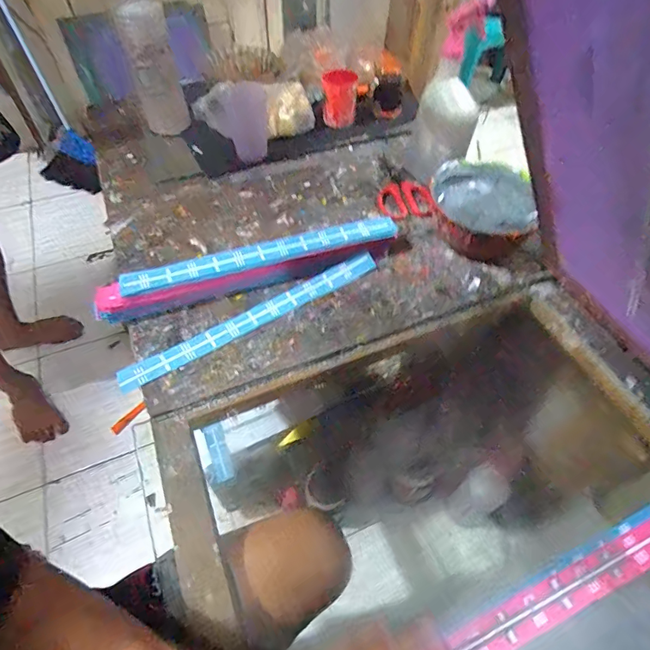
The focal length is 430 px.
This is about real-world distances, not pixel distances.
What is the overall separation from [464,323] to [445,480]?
0.696 ft

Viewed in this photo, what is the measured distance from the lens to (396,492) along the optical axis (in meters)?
0.52

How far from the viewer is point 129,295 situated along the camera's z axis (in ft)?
1.83

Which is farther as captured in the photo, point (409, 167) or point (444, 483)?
point (409, 167)

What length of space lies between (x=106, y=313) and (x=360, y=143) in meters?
0.57

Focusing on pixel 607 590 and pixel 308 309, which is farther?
pixel 308 309

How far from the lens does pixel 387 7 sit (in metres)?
0.94

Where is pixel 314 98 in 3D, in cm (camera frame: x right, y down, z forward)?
(-2.2, -48.6, 92.4)

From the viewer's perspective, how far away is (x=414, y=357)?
579mm

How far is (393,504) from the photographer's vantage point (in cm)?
51.4

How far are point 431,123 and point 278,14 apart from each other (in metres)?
1.47

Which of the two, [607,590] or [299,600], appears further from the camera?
[299,600]

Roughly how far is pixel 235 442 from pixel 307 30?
82.2 centimetres

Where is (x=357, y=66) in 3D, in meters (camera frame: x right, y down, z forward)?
(0.073, -0.582, 0.965)

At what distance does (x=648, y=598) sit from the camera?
0.41 metres

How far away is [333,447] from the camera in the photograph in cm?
55.0

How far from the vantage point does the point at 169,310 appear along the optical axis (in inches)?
23.09

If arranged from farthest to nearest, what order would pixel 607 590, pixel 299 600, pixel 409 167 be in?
1. pixel 409 167
2. pixel 299 600
3. pixel 607 590

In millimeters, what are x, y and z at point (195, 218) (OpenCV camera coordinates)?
(-212, -174, 703)

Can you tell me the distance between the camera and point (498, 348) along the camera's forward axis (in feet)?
1.92

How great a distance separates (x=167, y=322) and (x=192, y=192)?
0.28 m

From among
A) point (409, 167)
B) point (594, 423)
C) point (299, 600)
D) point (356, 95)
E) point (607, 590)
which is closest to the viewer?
point (607, 590)

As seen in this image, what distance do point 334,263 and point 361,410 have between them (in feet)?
0.74
